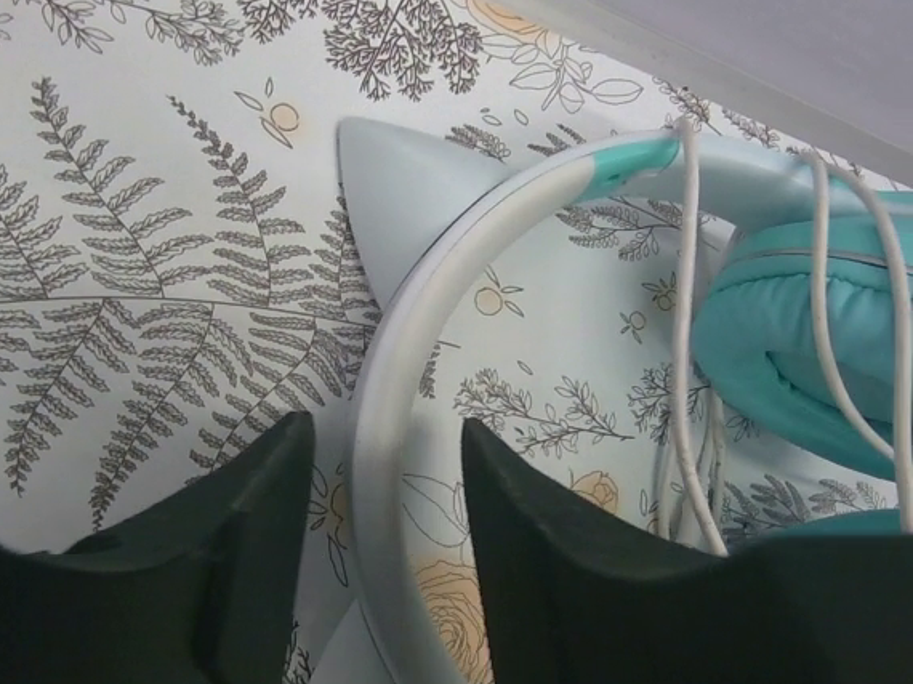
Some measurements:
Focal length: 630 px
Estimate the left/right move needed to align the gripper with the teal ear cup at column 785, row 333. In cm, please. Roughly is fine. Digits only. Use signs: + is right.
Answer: 10
